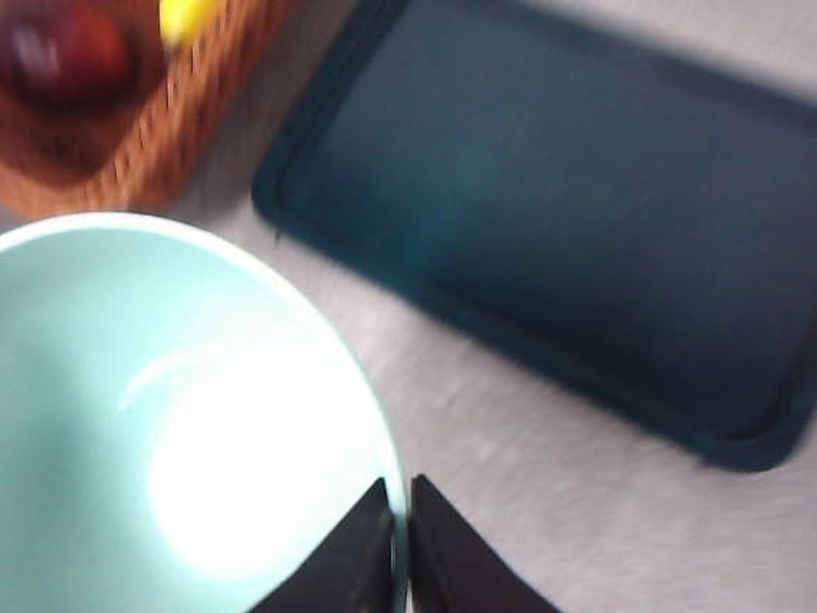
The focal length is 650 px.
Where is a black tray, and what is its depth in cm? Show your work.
Location: (622, 212)
Edges: (505, 349), (661, 52)
Apparent span = √((661 - 505)² + (349 - 52)²) = 335 px
Physical span ≈ 15.4 cm
Distance = focal length × physical span / apparent span = 650 × 15.4 / 335 = 29.9 cm
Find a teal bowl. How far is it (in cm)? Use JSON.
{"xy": [158, 428], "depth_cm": 17.4}
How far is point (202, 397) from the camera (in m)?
0.172
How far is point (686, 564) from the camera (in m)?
0.254
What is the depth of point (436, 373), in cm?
29.0
